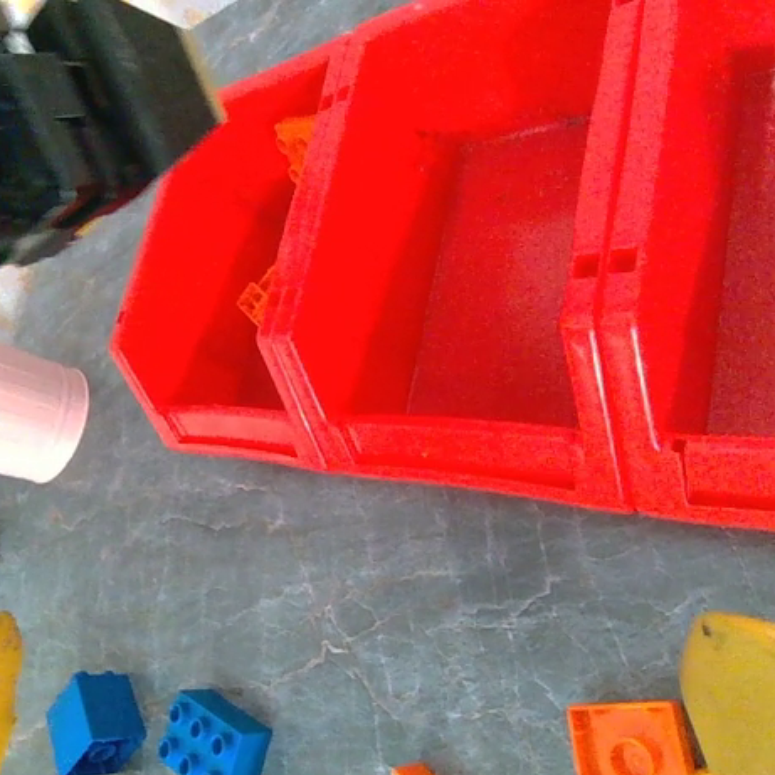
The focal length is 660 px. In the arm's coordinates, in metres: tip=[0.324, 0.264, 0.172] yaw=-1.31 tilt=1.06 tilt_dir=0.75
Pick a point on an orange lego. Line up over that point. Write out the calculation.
Orange lego: at (631, 747)
Going straight down, the gripper lands at: (673, 670)
Error right in the picture ≈ -0.013 m
Error up in the picture ≈ -0.021 m
Picture right, in the arm's axes = (cos(yaw), sin(yaw)) = (cos(-1.31), sin(-1.31)) = (0.258, -0.966)
Picture up, in the arm's axes = (-sin(yaw), cos(yaw)) = (0.966, 0.258)
Move = error right × picture right + error up × picture up = -0.013 × (0.258, -0.966) + (-0.021) × (0.966, 0.258) = (-0.024, 0.007) m
Goal = tip + move = (0.324, 0.264) + (-0.024, 0.007) = (0.300, 0.271) m
Distance to move = √((-0.024)² + 0.007²) = 0.025 m
Lined up to begin with (within 0.02 m)? 0.025 ≥ 0.02, so no
